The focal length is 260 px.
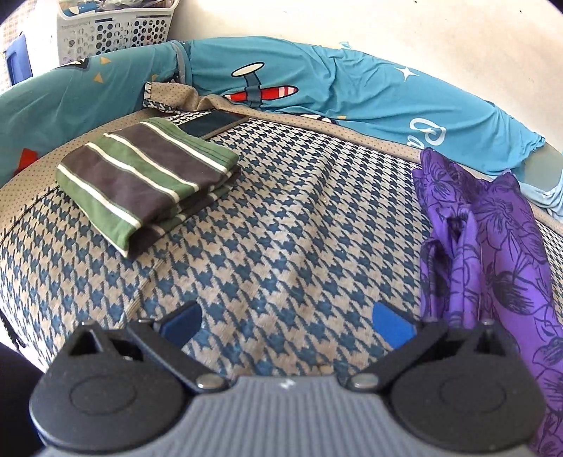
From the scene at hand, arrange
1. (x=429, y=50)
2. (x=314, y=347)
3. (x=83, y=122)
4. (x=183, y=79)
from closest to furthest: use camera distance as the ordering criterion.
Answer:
(x=314, y=347)
(x=83, y=122)
(x=429, y=50)
(x=183, y=79)

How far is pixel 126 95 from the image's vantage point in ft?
1.25

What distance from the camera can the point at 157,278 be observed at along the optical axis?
0.632 feet

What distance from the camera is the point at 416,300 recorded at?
21.9 cm

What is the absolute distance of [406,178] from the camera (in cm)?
38.2

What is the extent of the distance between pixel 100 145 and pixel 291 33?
503 millimetres

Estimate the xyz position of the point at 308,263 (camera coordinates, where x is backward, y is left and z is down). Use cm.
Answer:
(-23.1, -1.9, 1.9)

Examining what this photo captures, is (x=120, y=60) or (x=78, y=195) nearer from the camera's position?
(x=78, y=195)

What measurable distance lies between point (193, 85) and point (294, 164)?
0.39 metres

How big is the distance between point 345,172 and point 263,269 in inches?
8.59

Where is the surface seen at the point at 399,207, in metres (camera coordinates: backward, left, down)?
(-0.325, -0.150, -0.047)

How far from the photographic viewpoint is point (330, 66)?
1.416 feet

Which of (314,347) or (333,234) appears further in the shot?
(333,234)

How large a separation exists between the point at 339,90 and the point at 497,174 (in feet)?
1.22

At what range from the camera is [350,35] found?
444 mm

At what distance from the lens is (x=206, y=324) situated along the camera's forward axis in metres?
0.17

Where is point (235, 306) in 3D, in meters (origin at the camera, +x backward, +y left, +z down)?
(-0.189, 0.039, 0.048)

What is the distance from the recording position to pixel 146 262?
0.664ft

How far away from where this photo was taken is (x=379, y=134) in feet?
1.49

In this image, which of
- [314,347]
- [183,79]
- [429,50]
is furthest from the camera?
[183,79]

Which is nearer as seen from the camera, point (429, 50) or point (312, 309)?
point (312, 309)

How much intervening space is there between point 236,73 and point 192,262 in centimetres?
47.5
